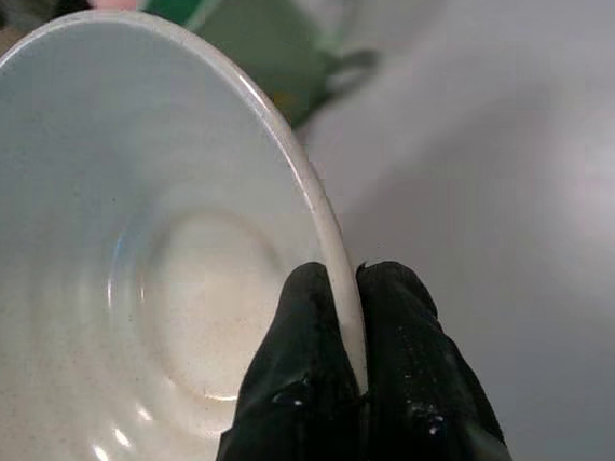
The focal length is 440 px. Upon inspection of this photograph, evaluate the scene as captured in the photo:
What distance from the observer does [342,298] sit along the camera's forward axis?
7.3cm

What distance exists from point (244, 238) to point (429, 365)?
0.277 ft

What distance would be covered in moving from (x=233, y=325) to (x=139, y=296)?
0.139 feet

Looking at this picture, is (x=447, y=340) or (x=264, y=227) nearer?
(x=447, y=340)

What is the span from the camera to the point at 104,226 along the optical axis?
0.158m

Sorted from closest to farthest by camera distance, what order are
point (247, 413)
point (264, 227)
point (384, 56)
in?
point (247, 413)
point (264, 227)
point (384, 56)

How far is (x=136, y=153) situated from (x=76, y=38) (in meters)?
0.041

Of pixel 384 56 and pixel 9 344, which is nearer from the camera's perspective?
pixel 9 344

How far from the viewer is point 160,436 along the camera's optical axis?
0.150m

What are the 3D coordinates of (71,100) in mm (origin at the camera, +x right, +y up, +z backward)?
(-70, 39, -129)

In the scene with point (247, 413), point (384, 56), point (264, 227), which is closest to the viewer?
point (247, 413)

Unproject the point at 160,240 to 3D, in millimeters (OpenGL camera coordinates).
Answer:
(-52, -4, -155)

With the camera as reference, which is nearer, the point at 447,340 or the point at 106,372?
the point at 447,340

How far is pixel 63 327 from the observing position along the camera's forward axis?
0.162m

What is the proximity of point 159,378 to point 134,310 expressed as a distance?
26 mm

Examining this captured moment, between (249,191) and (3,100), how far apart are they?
0.078m

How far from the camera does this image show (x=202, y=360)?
0.149 metres

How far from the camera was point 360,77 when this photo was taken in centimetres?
21.8

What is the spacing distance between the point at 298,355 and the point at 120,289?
0.119 metres

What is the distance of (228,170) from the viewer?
128 millimetres

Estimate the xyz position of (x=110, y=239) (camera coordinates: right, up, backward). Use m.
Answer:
(-0.072, -0.003, -0.159)

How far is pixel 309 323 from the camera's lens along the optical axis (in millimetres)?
69

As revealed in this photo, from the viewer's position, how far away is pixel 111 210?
15.5 cm
